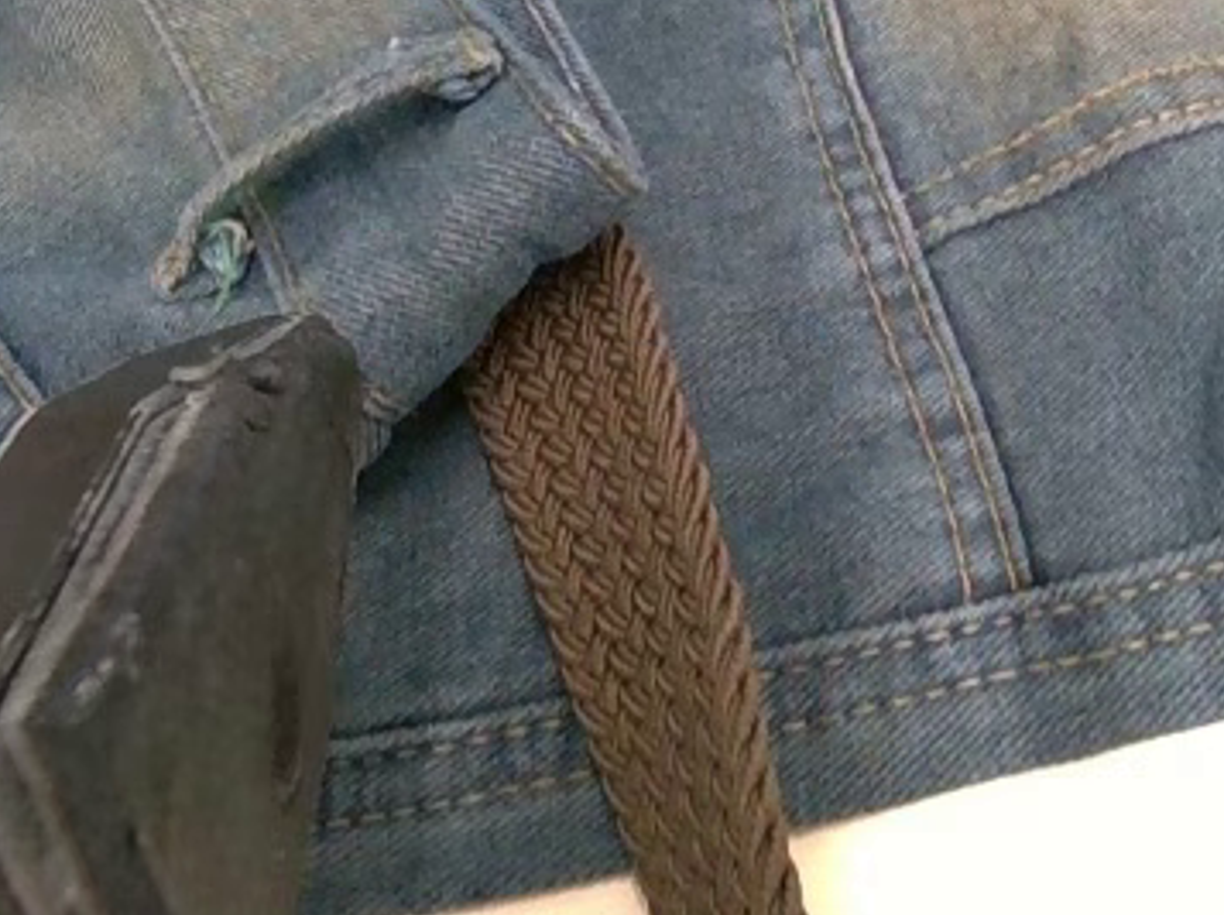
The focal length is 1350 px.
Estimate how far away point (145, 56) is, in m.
0.179
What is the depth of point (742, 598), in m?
0.147
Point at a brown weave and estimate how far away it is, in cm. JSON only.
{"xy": [584, 423], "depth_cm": 15.6}
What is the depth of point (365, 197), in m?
0.163
